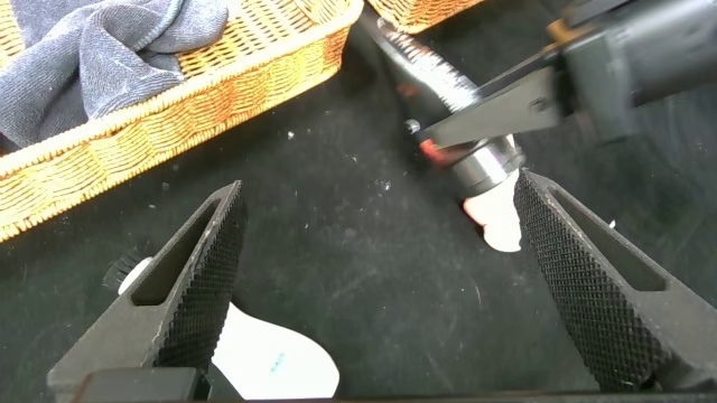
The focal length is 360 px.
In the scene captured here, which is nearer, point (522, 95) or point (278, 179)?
point (522, 95)

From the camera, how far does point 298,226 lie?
0.882ft

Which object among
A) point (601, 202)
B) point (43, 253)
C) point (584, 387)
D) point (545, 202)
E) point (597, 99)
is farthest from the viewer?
point (601, 202)

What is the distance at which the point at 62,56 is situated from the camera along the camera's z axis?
212mm

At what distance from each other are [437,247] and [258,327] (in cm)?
15.1

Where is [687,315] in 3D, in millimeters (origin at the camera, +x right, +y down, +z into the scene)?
(68, 23, 72)

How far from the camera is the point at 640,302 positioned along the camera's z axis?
2.96 inches

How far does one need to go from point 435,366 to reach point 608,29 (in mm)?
222

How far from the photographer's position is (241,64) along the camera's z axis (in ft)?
0.75

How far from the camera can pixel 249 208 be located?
266 millimetres

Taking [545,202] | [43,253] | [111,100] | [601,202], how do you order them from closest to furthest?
[545,202] → [111,100] → [43,253] → [601,202]

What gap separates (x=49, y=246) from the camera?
226 millimetres

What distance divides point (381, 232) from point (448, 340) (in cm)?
9.4

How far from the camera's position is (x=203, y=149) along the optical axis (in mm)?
272

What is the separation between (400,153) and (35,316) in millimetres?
274

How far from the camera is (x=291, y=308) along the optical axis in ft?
0.81

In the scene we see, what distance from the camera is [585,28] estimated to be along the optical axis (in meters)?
0.16

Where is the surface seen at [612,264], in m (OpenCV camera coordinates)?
(0.064, 0.016, 0.089)

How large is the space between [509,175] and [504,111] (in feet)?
0.16

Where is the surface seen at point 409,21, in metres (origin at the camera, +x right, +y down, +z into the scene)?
(0.057, -0.177, 0.358)

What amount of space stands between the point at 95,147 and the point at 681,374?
0.841 feet

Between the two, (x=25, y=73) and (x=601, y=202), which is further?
(x=601, y=202)

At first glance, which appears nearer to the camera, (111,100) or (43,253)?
(111,100)
